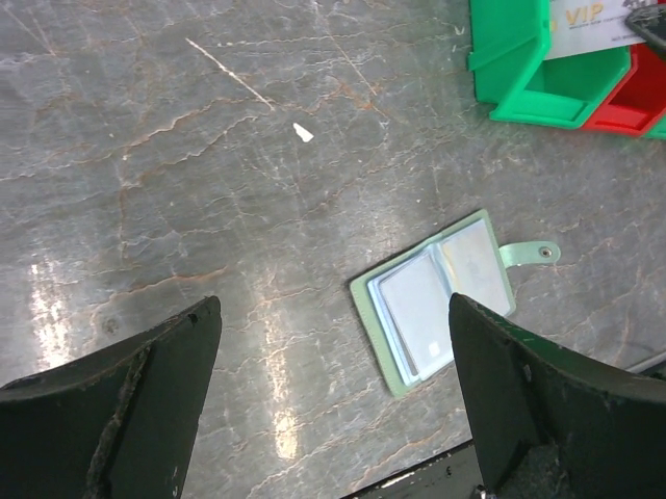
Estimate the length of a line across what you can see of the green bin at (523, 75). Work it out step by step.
True span: about 13.9 cm
Edges: (469, 62), (629, 65)
Span in pixels = sqrt((629 - 469)^2 + (65 - 62)^2) = 160 px
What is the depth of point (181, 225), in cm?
25.5
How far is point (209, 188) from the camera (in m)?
0.264
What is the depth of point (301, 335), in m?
0.291
